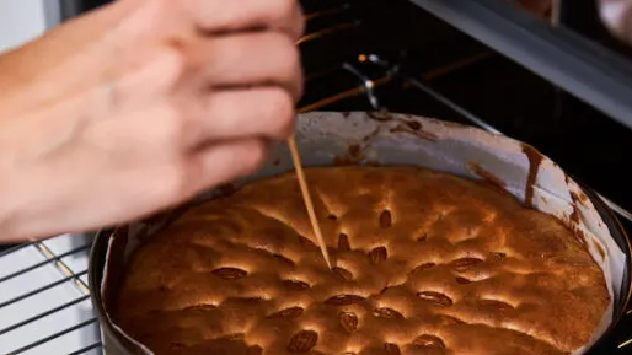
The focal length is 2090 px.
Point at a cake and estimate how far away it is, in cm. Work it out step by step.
Position in the image: (376, 302)
Endpoints: (116, 299), (608, 291)
Size in pixels = √((608 - 116)² + (299 - 291)²) = 492 px
Physical size ≈ 24.9 cm
Depth = focal length · physical size / size in pixels = 2090 · 24.9 / 492 = 105.8 cm
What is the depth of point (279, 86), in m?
0.894
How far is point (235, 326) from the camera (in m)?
1.038
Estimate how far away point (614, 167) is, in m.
1.177
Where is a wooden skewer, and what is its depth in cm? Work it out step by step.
Position in the image: (309, 202)
Endpoints: (290, 136), (330, 268)
Size in pixels = √((330 - 290)² + (268 - 136)²) = 138 px
Physical size ≈ 6.9 cm
Depth = focal length · physical size / size in pixels = 2090 · 6.9 / 138 = 104.5 cm
